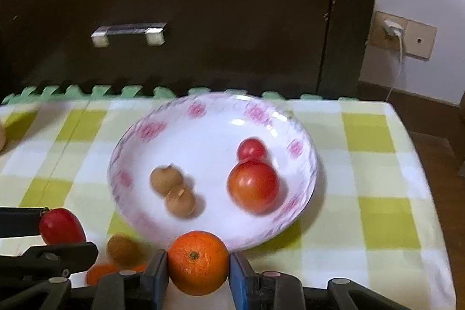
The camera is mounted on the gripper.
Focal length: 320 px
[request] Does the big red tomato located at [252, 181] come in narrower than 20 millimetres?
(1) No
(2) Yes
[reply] 1
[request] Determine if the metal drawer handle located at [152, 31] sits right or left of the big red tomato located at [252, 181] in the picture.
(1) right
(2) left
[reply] 2
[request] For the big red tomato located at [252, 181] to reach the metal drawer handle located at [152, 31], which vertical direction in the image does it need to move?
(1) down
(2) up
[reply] 2
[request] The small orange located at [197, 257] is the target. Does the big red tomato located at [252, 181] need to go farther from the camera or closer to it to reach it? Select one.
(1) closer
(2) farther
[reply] 1
